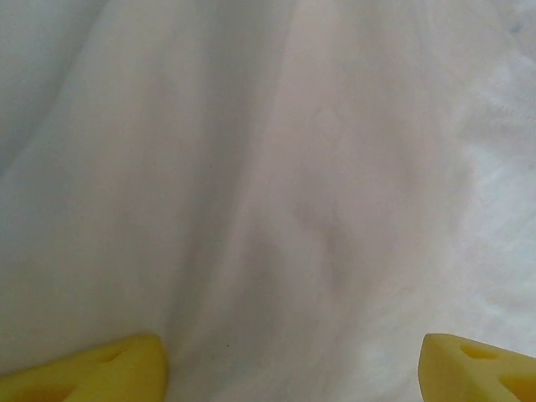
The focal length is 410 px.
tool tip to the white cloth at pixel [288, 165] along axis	1.1 inches
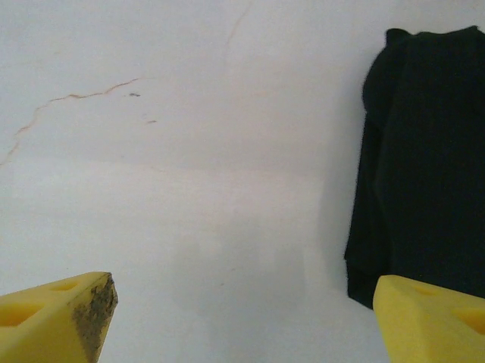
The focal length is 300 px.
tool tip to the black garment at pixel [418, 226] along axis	1.8 inches
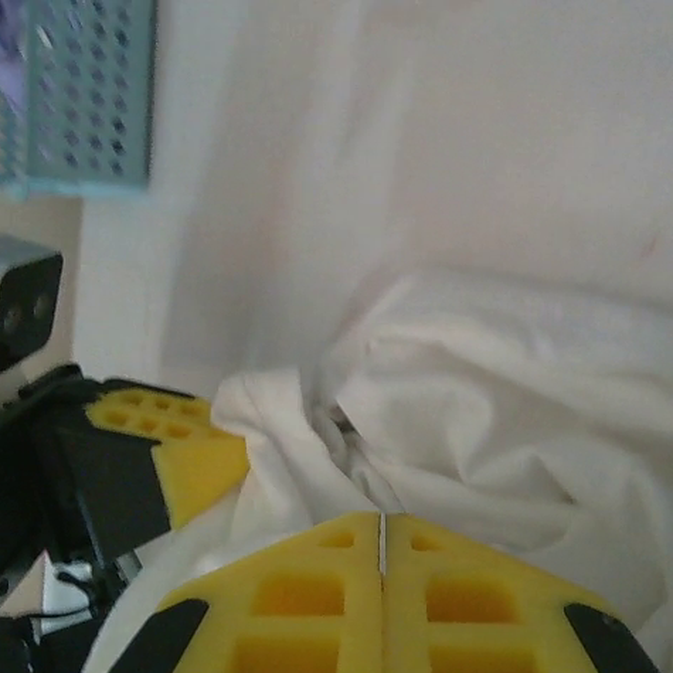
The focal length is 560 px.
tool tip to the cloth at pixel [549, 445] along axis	2.7 inches
